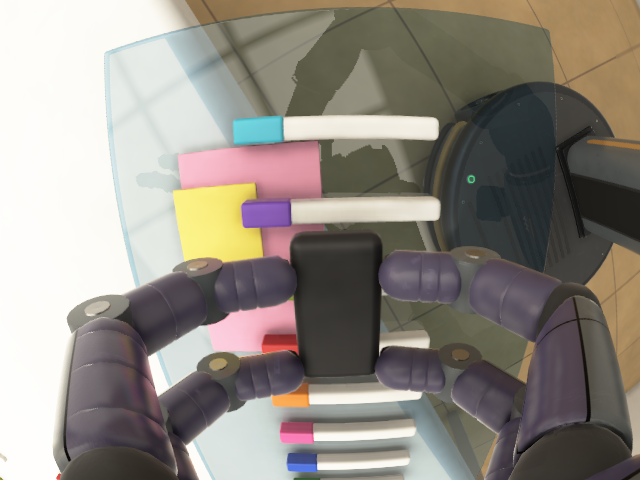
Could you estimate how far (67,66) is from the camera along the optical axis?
157 mm

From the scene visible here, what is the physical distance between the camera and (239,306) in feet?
0.37

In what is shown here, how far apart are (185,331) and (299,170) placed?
105mm

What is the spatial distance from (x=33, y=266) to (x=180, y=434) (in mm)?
221

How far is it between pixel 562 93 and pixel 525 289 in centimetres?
79.0

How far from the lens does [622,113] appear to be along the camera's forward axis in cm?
80.0

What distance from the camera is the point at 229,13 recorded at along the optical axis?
0.77 metres

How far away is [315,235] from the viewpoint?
0.12m

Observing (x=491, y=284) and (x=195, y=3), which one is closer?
(x=491, y=284)

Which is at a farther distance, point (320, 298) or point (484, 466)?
point (484, 466)

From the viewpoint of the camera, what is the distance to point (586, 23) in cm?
71.3

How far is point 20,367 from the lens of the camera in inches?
9.51

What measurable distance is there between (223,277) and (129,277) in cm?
13.5

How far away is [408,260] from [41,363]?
356 mm

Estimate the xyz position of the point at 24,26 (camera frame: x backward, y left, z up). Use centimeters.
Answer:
(-14.4, 22.8, 16.5)

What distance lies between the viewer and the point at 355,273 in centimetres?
12.4

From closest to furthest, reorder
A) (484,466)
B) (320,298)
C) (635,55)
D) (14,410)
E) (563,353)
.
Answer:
1. (563,353)
2. (320,298)
3. (14,410)
4. (635,55)
5. (484,466)

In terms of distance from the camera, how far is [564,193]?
0.65 meters

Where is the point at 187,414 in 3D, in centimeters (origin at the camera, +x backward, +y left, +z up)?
(-10.2, 4.8, -6.3)

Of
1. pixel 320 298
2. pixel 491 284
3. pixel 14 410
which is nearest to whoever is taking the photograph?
pixel 491 284

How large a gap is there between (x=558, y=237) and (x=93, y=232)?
895 mm

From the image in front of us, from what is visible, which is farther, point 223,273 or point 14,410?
point 14,410

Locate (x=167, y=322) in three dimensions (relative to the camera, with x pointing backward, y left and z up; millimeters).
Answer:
(-91, 46, -25)
